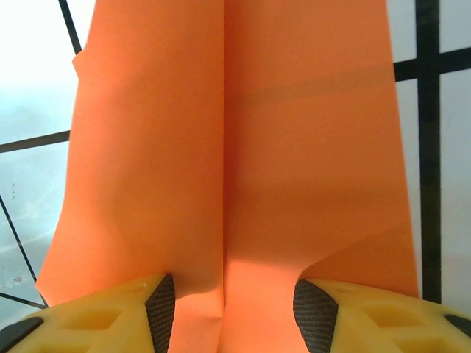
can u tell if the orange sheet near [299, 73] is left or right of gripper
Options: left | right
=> right
